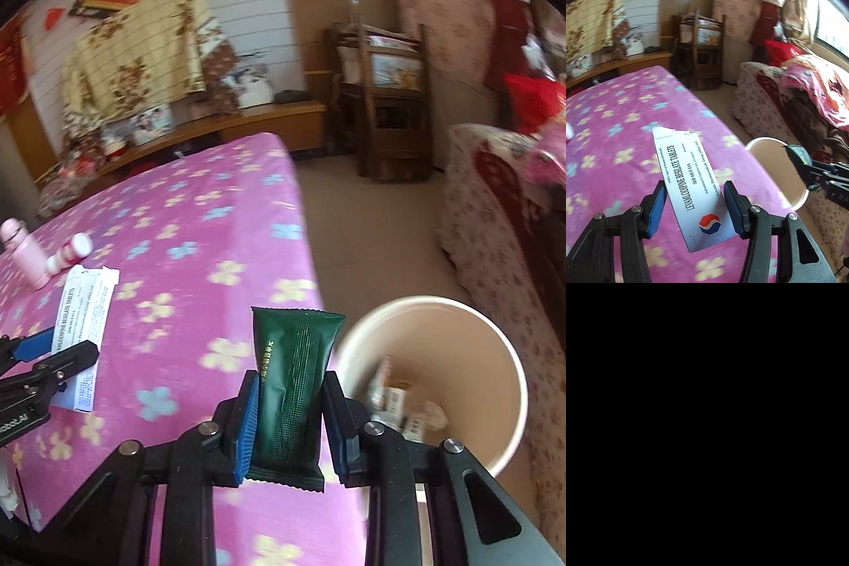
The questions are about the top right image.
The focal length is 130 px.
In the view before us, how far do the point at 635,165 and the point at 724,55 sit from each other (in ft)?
5.091

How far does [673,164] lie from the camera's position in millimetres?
109

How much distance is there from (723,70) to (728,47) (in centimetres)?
31.9

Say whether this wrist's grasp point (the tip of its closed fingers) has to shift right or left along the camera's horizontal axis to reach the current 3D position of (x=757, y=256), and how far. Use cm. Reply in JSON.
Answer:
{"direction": "right", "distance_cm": 3.7}

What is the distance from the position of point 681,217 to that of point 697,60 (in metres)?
1.435

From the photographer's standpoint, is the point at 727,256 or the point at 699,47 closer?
the point at 727,256

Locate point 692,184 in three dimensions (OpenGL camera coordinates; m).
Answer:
(-0.012, -0.035, -0.105)

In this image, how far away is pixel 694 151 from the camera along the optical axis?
4.78 inches

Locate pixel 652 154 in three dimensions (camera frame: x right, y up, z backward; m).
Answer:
(-0.100, -0.023, -0.228)

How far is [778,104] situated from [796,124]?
0.157 m

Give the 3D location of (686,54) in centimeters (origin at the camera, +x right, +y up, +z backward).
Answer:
(-19.9, 91.5, -117.3)

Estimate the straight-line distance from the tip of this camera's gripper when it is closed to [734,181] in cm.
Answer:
11.1

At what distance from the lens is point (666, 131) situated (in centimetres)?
12.3

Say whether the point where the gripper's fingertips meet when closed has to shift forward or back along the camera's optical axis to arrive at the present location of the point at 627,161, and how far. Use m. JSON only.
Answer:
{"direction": "forward", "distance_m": 0.080}

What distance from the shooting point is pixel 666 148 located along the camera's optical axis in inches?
4.52

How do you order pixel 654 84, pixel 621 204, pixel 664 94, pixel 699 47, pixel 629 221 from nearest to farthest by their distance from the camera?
pixel 629 221
pixel 621 204
pixel 664 94
pixel 654 84
pixel 699 47

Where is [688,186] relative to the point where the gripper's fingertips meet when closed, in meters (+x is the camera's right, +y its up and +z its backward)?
(-0.002, 0.006, 0.025)

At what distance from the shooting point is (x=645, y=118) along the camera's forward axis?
0.293 m

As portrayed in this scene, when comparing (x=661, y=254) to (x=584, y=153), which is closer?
(x=661, y=254)

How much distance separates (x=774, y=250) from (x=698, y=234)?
0.159 m

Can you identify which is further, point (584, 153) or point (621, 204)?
point (584, 153)

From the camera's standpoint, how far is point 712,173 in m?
0.115

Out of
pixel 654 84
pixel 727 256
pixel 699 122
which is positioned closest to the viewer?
pixel 727 256

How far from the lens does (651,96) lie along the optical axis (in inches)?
14.62

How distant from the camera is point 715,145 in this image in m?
0.267

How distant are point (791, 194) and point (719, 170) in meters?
0.368

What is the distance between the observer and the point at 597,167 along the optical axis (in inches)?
7.34
